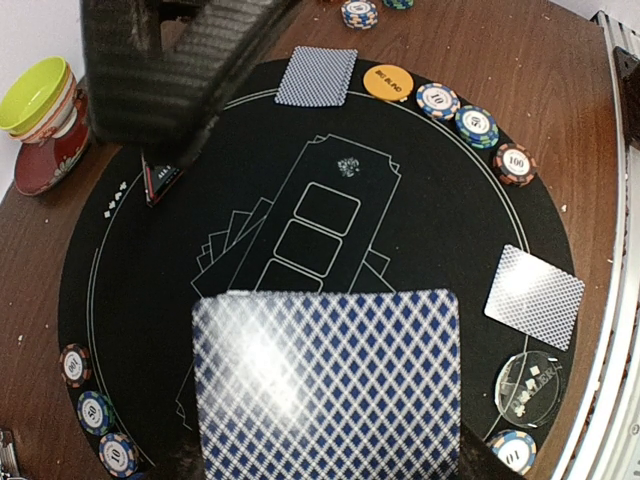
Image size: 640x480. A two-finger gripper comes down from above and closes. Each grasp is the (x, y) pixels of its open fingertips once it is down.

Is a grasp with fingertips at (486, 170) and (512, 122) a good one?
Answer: No

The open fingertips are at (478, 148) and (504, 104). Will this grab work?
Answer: No

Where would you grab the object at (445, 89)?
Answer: [[442, 136], [469, 101]]

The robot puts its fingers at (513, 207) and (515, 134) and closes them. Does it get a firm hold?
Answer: Yes

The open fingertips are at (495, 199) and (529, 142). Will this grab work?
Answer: Yes

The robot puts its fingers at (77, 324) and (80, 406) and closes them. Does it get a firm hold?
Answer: No

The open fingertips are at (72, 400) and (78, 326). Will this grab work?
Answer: Yes

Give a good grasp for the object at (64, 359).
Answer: [[54, 364], [105, 362]]

